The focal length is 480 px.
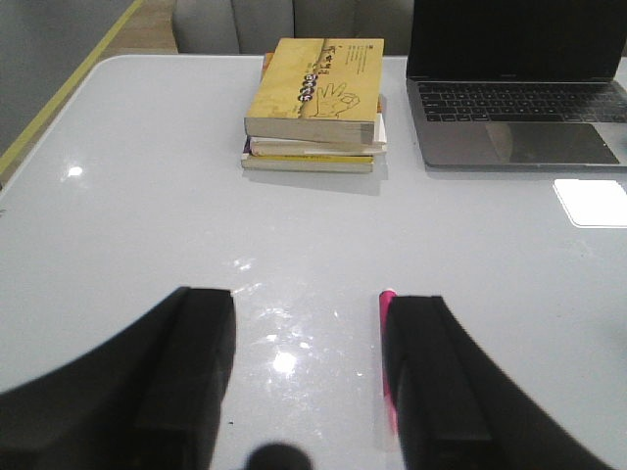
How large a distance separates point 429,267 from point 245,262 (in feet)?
0.571

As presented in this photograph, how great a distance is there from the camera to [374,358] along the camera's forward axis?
0.383 metres

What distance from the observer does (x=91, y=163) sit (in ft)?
1.880

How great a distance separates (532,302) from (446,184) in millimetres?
167

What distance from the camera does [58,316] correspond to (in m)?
0.414

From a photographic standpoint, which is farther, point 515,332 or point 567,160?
point 567,160

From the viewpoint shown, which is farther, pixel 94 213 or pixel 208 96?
pixel 208 96

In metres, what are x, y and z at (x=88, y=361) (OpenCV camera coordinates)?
(-0.037, 0.024, 0.079)

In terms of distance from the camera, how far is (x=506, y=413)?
75mm

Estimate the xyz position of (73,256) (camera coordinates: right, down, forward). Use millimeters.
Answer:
(-231, 41, 465)

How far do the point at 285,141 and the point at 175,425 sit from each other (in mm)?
482

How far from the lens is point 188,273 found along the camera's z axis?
1.470 feet

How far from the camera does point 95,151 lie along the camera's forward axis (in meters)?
0.591

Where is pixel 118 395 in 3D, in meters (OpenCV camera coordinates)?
(-0.029, 0.027, 0.073)

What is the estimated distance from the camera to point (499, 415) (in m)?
0.074

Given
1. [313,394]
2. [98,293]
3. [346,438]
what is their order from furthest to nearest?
[98,293], [313,394], [346,438]

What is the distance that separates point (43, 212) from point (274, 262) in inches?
10.12

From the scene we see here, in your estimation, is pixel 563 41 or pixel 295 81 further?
pixel 563 41

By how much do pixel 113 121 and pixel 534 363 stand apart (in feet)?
1.845

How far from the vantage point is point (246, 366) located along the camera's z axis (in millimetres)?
379

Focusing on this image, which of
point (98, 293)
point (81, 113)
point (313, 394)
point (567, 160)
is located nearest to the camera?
point (313, 394)

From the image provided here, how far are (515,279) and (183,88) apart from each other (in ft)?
1.697

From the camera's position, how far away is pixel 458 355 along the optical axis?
0.090 metres
